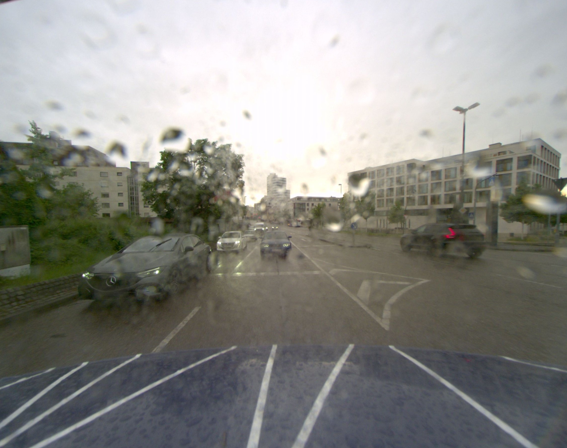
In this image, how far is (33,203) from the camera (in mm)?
7465

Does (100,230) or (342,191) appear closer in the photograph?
(100,230)

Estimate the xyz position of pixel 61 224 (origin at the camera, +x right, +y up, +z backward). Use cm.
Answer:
(-1105, -6, -1087)

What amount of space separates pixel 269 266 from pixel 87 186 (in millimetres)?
70519

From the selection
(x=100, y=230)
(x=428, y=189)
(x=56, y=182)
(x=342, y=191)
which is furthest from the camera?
(x=428, y=189)

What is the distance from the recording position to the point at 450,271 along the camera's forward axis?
8255 mm

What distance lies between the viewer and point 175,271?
5.50m

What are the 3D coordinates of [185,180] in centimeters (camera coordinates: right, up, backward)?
(-805, 353, -1840)

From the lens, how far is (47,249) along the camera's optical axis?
711 cm

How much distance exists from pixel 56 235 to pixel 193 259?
8342 mm

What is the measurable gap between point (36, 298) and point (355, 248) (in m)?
15.3

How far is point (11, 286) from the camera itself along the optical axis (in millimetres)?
5584

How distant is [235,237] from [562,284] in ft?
50.9

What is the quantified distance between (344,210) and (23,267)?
44.9 m

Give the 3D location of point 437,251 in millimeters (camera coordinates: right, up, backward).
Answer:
(7177, -1299, -10855)

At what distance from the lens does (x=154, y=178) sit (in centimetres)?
2066

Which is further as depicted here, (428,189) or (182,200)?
(428,189)

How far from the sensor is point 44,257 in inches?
273

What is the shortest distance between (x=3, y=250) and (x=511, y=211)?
134ft

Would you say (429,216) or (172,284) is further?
(429,216)

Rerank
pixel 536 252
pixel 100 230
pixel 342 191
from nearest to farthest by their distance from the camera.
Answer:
pixel 100 230, pixel 536 252, pixel 342 191

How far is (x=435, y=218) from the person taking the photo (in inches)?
2608

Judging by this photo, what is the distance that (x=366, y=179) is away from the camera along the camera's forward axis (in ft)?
266
